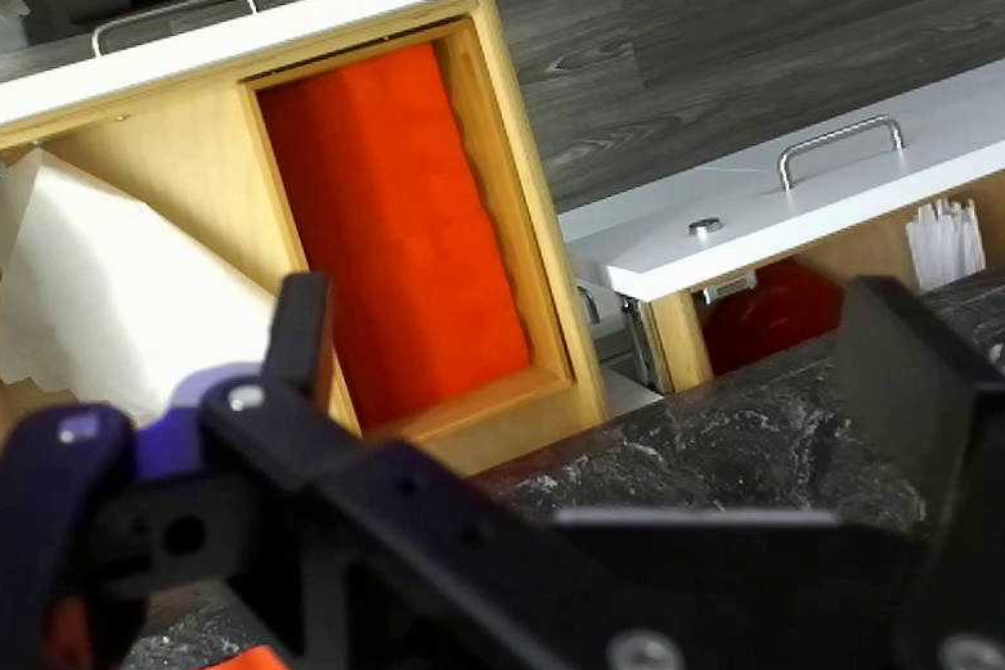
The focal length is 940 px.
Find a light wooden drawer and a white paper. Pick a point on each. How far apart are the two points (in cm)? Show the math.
Light wooden drawer: pixel (146, 115), depth ≈ 61.5 cm
White paper: pixel (129, 311), depth ≈ 62.0 cm
Offset across the image ≈ 13.0 cm
Depth offset = 62.0 − 61.5 = 0.5 cm
Straight-line distance = √(offset across the image² + depth offset²) = √(13.0² + 0.5²) = 13.0 cm
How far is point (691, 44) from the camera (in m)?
1.505
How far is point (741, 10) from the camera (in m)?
1.521
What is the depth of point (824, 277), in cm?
72.3
